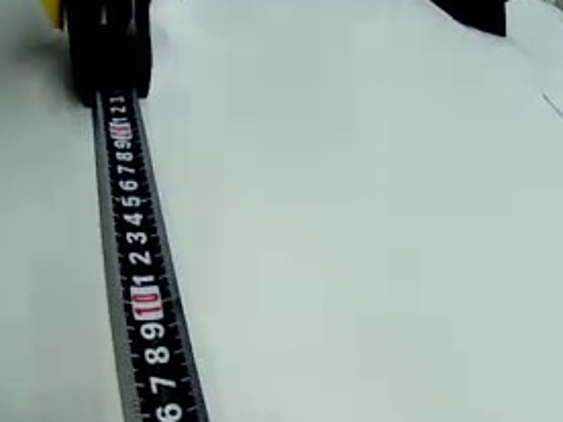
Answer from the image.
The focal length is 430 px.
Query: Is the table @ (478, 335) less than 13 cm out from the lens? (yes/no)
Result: No.
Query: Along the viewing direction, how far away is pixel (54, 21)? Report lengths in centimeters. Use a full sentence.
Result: Pixel (54, 21) lies at roughly 21.6 cm from the camera.
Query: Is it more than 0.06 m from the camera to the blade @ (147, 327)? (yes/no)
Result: Yes.
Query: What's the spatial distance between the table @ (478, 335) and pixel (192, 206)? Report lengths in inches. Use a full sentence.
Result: The real-world distance between the table @ (478, 335) and pixel (192, 206) is approximately 5.4 in.
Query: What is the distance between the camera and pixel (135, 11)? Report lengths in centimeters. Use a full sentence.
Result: The z-distance from the camera to pixel (135, 11) is 20.0 cm.
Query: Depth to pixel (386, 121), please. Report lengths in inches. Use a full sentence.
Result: The z-distance from the camera to pixel (386, 121) is 10.1 in.
